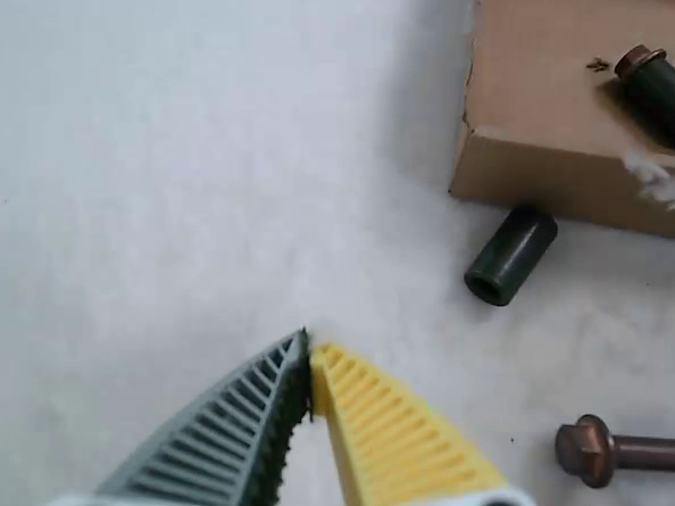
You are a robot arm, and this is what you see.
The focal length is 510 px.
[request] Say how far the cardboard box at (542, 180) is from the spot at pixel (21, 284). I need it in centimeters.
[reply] roughly 19.9 centimeters
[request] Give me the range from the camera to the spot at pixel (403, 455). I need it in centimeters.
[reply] Somewhere near 8.9 centimeters.
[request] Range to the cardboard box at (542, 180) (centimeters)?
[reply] The camera is 18.5 centimeters from the cardboard box at (542, 180).
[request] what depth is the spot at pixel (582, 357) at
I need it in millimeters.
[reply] Estimated at 183 millimeters.
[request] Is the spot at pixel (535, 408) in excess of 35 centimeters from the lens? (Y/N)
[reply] N
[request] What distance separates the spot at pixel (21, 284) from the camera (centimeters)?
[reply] Its depth is about 19.8 centimeters.
